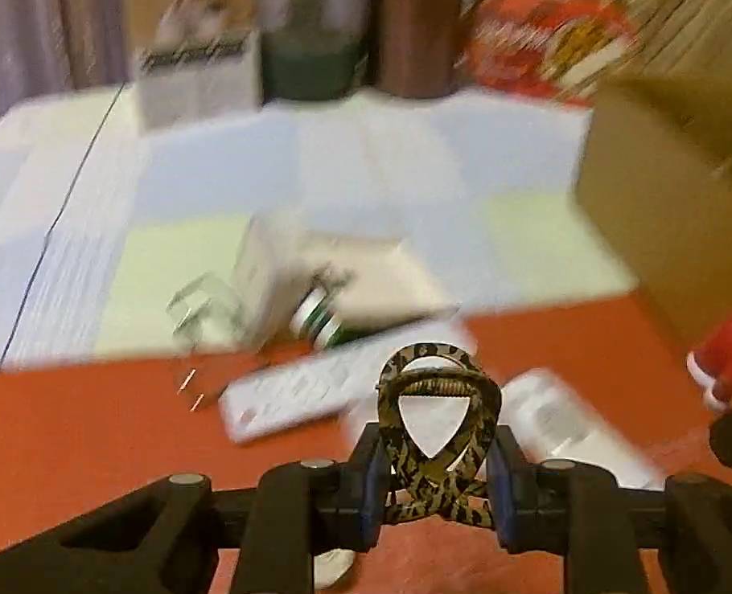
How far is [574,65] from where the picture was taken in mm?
629

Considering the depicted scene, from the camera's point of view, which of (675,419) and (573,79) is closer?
(675,419)

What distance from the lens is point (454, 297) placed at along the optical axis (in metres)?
0.41

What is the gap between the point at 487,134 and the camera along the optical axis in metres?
0.59

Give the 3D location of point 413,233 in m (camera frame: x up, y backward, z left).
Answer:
(0.049, -0.467, -0.036)

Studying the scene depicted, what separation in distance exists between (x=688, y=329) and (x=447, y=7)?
1.396 ft

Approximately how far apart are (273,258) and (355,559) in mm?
174

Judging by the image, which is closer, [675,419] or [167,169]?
[675,419]

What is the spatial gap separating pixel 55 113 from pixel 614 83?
0.60 m

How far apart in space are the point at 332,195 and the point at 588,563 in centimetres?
45.6

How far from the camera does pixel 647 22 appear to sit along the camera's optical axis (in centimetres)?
67.1

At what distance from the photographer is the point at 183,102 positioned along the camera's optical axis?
581 millimetres

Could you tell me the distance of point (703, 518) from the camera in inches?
3.02

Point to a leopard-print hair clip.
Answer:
[439, 414]

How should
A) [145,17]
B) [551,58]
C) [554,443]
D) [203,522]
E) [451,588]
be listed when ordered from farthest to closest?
1. [551,58]
2. [145,17]
3. [554,443]
4. [451,588]
5. [203,522]

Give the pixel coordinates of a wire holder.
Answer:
(200, 305)

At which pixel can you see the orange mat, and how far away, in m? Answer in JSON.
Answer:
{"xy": [54, 446], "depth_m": 0.316}

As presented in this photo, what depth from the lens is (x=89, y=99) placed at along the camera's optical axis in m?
0.66

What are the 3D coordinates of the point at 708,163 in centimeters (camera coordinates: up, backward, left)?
(8.0, -31.0, -20.0)

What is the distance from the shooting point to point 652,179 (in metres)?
0.37
